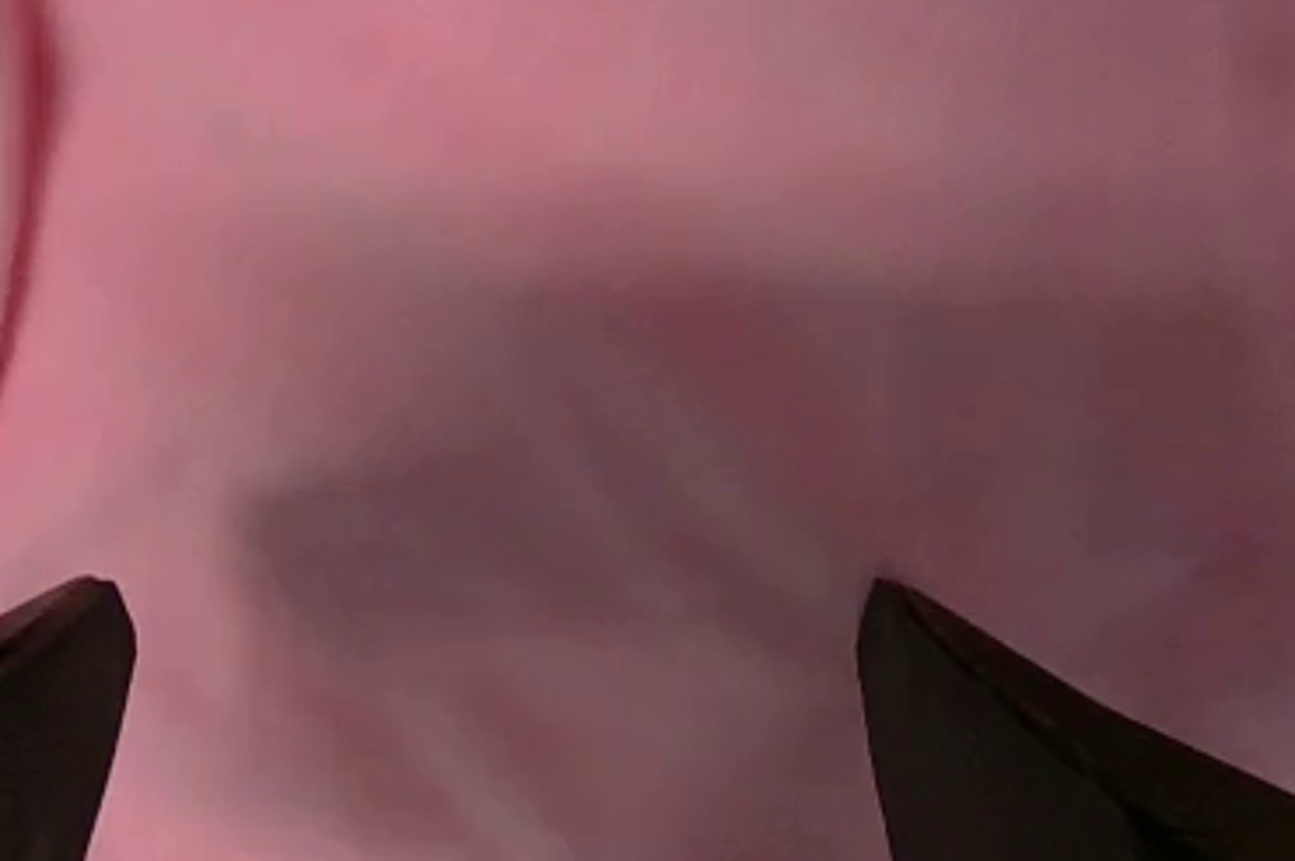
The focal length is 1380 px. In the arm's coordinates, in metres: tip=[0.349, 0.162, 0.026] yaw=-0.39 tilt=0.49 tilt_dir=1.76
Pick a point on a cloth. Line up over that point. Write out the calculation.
Cloth: at (491, 148)
Going straight down, the gripper lands at: (524, 564)
Error right in the image ≈ -0.003 m
Error up in the image ≈ 0.049 m
Image right, in the arm's axes = (cos(yaw), sin(yaw)) = (cos(-0.39), sin(-0.39)) = (0.925, -0.380)
Image up, in the arm's axes = (-sin(yaw), cos(yaw)) = (0.380, 0.925)
Move = error right × image right + error up × image up = -0.003 × (0.925, -0.380) + 0.049 × (0.380, 0.925) = (0.016, 0.046) m
Target = tip + move = (0.349, 0.162) + (0.016, 0.046) = (0.365, 0.208) m
Length of the move = √(0.016² + 0.046²) = 0.049 m
Lined up before moving (within 0.02 m)? 0.049 ≥ 0.02, so no
